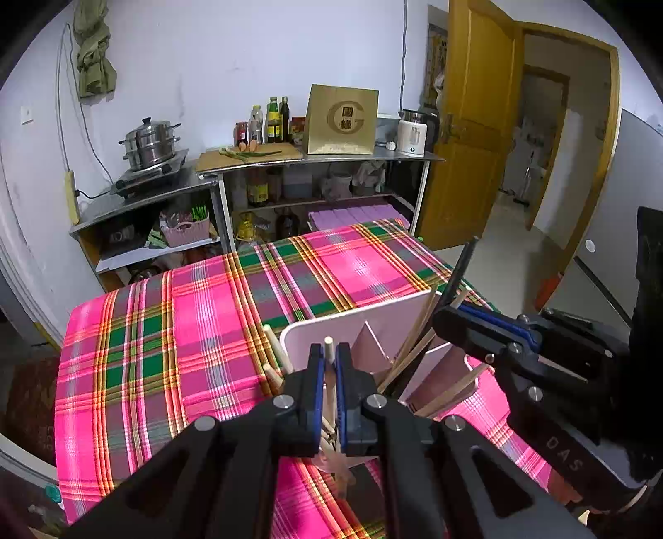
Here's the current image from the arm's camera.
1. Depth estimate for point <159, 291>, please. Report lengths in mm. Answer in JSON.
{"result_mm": 389}
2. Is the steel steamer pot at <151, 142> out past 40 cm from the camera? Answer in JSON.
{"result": true}
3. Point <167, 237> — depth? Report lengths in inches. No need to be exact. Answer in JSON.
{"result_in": 37}
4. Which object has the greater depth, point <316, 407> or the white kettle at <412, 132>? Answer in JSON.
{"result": "white kettle at <412, 132>"}
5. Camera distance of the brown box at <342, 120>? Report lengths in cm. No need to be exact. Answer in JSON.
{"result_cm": 88}
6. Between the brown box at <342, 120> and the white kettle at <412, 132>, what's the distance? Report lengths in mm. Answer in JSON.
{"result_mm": 365}
